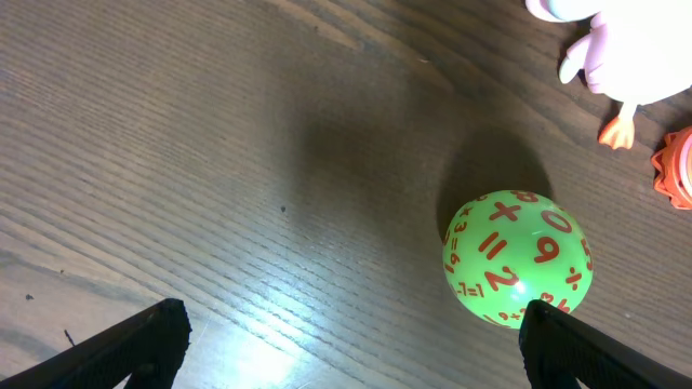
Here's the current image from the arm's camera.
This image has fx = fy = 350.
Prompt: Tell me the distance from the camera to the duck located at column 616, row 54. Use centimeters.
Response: 17.7

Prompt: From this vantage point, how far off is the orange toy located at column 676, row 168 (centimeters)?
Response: 19.3

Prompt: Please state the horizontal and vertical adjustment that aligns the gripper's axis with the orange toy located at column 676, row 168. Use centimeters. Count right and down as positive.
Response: [+18.2, -0.1]

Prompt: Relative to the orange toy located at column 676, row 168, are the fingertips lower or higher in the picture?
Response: lower

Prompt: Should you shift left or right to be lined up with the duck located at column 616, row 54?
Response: right

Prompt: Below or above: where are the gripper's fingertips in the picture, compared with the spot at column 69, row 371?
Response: above

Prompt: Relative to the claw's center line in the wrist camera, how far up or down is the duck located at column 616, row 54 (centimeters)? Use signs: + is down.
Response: -5.9

